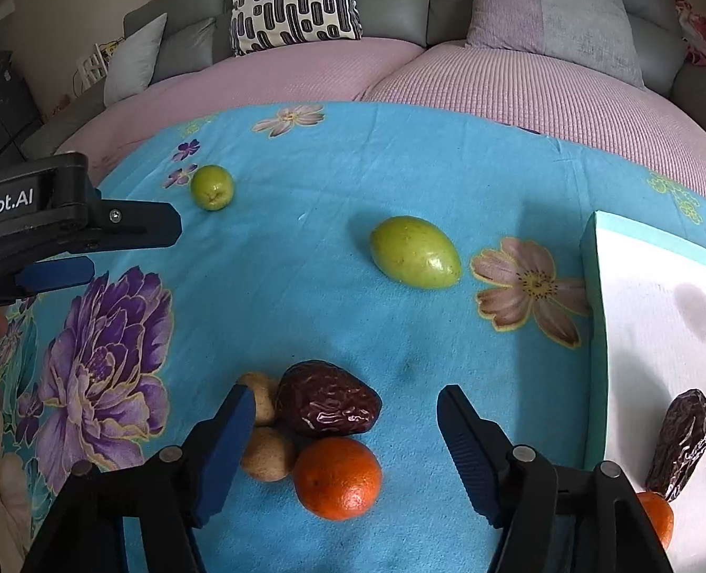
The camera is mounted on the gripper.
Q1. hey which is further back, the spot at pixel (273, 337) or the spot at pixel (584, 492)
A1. the spot at pixel (273, 337)

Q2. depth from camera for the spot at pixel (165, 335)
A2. 182 mm

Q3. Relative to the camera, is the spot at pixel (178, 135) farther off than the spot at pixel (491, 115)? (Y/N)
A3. Y

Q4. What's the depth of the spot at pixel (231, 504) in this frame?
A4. 119 mm

